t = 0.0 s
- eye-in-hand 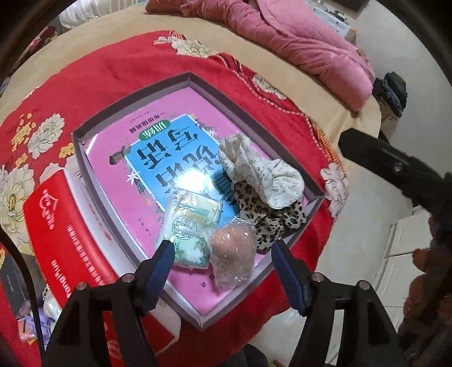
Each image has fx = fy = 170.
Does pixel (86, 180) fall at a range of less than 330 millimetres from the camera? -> Yes
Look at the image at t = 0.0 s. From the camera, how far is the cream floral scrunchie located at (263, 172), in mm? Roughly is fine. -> It's roughly 156 millimetres from the lens.
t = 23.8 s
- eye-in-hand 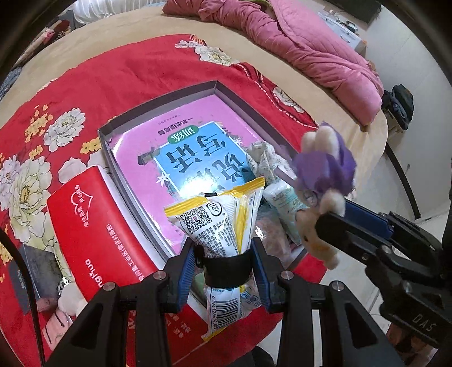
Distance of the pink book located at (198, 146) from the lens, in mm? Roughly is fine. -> I'd estimate 240 millimetres.
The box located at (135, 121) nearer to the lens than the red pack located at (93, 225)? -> No
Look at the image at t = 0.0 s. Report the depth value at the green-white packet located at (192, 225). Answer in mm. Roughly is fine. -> I'd estimate 168 millimetres.
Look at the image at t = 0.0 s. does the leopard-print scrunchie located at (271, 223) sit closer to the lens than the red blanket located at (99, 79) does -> Yes
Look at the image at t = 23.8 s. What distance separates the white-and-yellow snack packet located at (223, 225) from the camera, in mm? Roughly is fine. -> 97 millimetres from the camera.
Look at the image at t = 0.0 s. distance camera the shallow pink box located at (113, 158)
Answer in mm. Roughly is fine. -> Approximately 195 millimetres.
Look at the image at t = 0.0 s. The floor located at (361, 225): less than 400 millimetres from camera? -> No
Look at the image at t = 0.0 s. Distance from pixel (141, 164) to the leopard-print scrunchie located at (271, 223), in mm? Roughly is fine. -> Looks like 175 millimetres.
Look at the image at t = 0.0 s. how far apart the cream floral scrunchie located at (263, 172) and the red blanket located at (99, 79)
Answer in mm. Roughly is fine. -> Roughly 400 millimetres in a straight line.
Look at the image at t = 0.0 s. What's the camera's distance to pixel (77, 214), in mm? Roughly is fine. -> Roughly 100 millimetres from the viewpoint.
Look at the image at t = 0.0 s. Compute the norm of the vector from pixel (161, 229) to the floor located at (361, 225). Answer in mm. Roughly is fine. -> I get 1217 millimetres.
